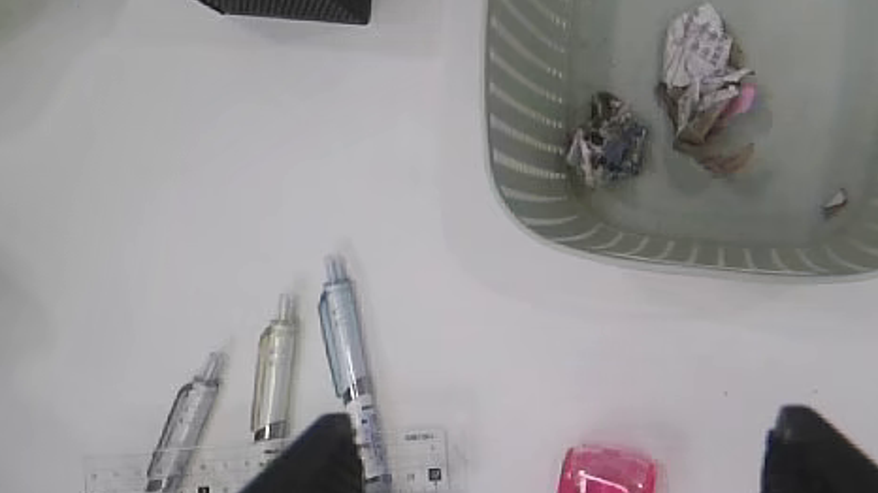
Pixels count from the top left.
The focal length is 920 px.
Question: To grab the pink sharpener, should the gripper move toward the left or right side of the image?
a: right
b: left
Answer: a

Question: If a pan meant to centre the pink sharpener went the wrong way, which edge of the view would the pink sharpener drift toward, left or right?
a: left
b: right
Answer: b

